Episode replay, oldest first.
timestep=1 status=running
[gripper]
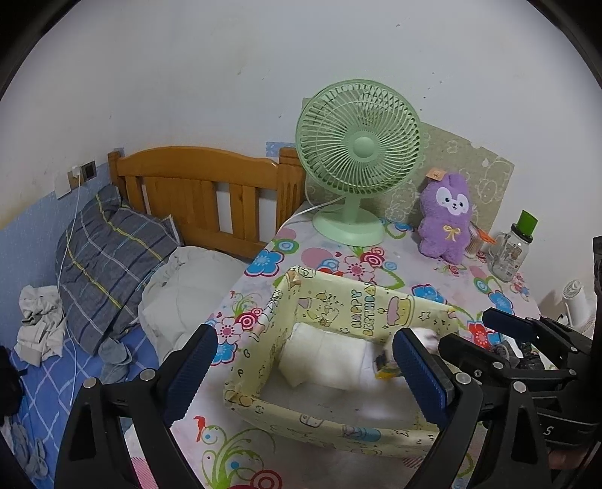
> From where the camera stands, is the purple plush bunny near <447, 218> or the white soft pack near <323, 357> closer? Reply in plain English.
Of the purple plush bunny near <447, 218> and the white soft pack near <323, 357>, the lower depth value goes to the white soft pack.
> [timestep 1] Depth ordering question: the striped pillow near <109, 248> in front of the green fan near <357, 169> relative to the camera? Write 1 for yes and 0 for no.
0
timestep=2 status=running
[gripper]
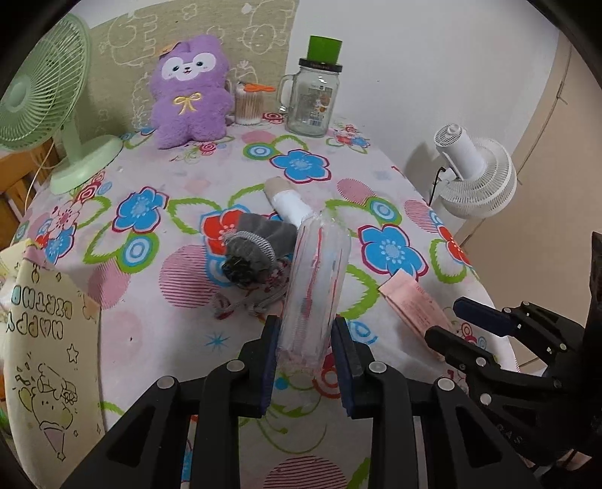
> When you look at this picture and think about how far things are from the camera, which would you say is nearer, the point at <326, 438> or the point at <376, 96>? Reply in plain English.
Weighing the point at <326, 438> against the point at <376, 96> for camera distance, the nearer is the point at <326, 438>.
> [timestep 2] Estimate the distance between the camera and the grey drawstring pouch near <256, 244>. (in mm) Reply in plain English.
The estimated depth of the grey drawstring pouch near <256, 244> from the camera is 160 mm.
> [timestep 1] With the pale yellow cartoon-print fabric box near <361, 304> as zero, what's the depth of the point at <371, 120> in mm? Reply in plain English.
How much farther the point at <371, 120> is than the pale yellow cartoon-print fabric box near <361, 304> from the camera: 46 mm.
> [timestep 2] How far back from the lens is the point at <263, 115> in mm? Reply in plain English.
The distance between the lens and the point at <263, 115> is 402 mm.
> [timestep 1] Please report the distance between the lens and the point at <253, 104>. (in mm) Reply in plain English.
The point at <253, 104> sits 513 mm from the camera.
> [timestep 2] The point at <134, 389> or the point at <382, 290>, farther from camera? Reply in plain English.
Seen from the camera, of the point at <134, 389> and the point at <382, 290> the further one is the point at <382, 290>.
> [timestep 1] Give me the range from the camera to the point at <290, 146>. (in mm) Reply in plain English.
The point at <290, 146> has a depth from the camera of 561 mm.
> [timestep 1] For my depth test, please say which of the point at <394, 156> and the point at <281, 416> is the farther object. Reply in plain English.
Between the point at <394, 156> and the point at <281, 416>, the object deeper in the scene is the point at <394, 156>.
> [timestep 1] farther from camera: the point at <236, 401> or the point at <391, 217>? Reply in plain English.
For the point at <236, 401> versus the point at <391, 217>, the deeper object is the point at <391, 217>.
